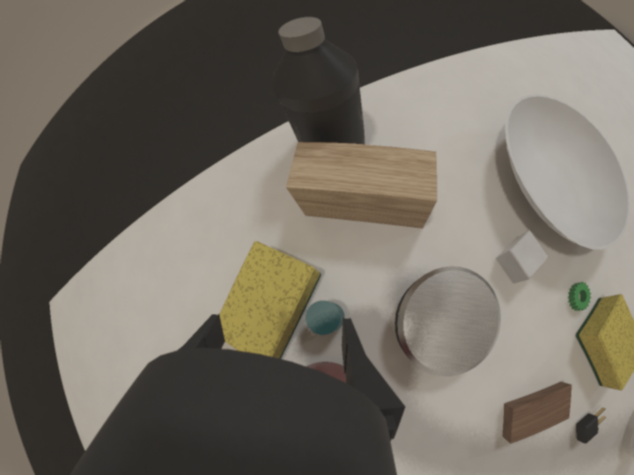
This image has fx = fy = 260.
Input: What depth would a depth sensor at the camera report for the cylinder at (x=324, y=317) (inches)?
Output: 7.6 in
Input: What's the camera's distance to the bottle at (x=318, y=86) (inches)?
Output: 6.5 in
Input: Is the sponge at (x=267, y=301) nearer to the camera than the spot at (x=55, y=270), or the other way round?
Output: the sponge at (x=267, y=301)
